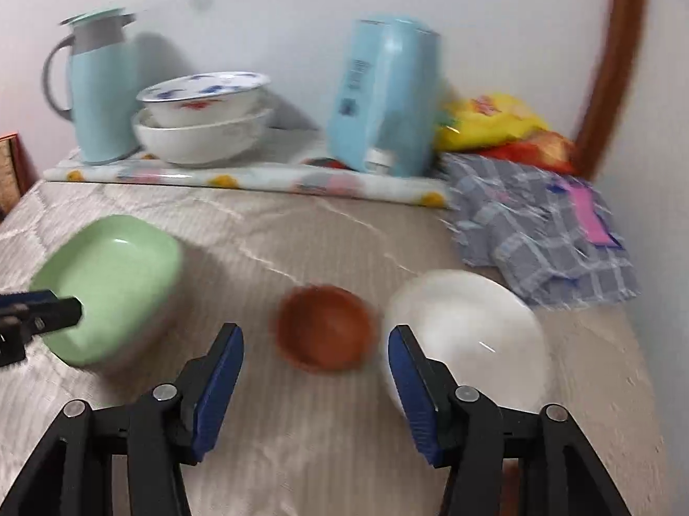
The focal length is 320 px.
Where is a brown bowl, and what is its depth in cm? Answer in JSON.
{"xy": [322, 327], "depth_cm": 24.2}
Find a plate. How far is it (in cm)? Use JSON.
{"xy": [120, 264], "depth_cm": 26.2}
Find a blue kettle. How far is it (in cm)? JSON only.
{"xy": [102, 71], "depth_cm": 33.0}
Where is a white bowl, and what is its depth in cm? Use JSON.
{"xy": [206, 97], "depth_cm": 32.0}
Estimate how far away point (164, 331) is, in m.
0.24
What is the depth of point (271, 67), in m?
0.45
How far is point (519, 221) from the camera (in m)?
0.29
